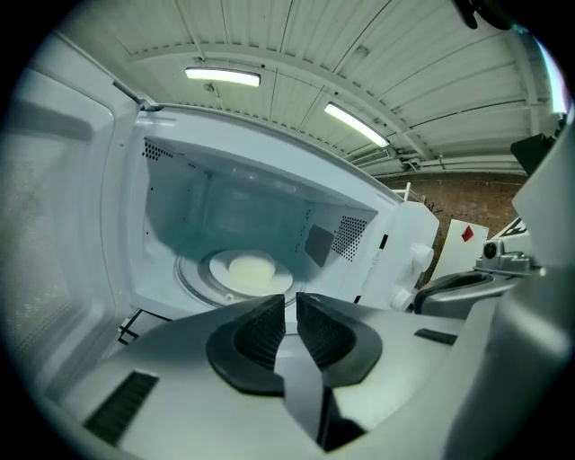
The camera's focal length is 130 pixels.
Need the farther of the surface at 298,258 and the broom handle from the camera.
no broom handle in view

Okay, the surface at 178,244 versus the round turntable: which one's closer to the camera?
the round turntable

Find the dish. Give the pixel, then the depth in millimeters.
251,269, 206 millimetres

